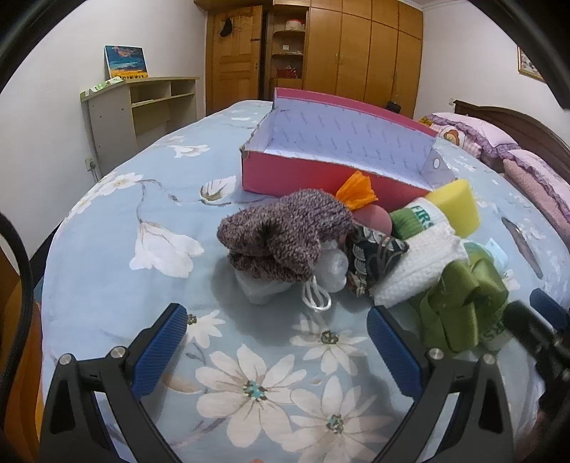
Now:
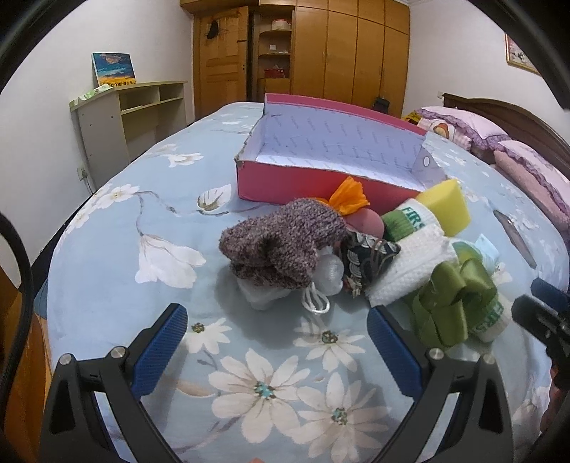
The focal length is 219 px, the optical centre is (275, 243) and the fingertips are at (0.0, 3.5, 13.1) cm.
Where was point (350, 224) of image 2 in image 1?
[356, 219]
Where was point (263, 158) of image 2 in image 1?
[270, 151]
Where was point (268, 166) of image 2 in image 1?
[274, 157]
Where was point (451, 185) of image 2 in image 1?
[461, 185]
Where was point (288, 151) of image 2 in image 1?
[296, 147]
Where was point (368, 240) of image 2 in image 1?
[375, 236]
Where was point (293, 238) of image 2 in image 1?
[295, 227]
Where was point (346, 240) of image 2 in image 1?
[351, 234]
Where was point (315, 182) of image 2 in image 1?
[322, 176]
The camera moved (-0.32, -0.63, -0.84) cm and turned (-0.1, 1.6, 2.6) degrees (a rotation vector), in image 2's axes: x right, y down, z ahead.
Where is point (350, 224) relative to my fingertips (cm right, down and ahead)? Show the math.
In image 1: (356, 219)
Lens distortion: small
Corrected for the turn = (356, 219) rotated by (0.1, -1.6, -2.6) degrees = (348, 215)
Shift in y = 215 - 224 = -9 px, too small to triangulate
Depth by eye ≈ 17.5 cm
Right of the camera ≈ 6.3 cm
Down from the camera ≈ -1.5 cm
Offset = (right, down, depth) - fingertips = (6.3, -1.5, 17.5) - (0.0, 3.5, 13.1) = (6.3, -5.0, 4.4) cm
Is that point where the fingertips would close? no
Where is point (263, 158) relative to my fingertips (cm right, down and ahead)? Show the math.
In image 1: (270, 151)
Lens distortion: small
Corrected for the turn = (270, 151) rotated by (0.1, -1.6, -2.6) degrees = (260, 151)
Shift in y = 151 - 158 = -7 px, too small to triangulate
Depth by eye ≈ 30.4 cm
Right of the camera ≈ -1.7 cm
Down from the camera ≈ -12.4 cm
Offset = (right, down, depth) - fingertips = (-1.7, -12.4, 30.4) - (0.0, 3.5, 13.1) = (-1.7, -15.9, 17.3) cm
Is that point where the fingertips would close? no
